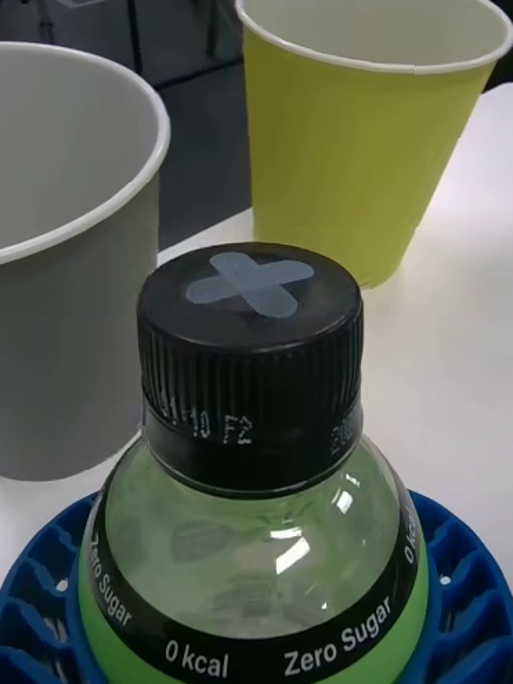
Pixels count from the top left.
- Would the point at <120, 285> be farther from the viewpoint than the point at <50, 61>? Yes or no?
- No.
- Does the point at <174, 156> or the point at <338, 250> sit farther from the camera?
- The point at <174, 156>.
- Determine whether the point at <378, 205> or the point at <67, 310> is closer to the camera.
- The point at <67, 310> is in front.
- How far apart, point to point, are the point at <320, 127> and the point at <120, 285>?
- About 19.7 cm, straight-line.
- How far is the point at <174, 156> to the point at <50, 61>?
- I get 174.0 cm.
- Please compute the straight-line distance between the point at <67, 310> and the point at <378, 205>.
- About 27.6 cm apart.
